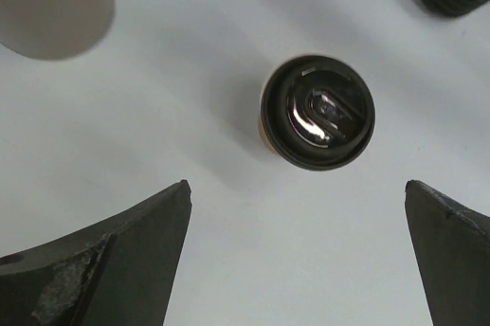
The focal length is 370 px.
If the grey holder at (54,0) were picked up and set down at the black lid at (317,102), it would have traveled across the image to the right.
In this shot, the vertical image direction of the grey holder at (54,0) with respect to the black lid at (317,102) is up.
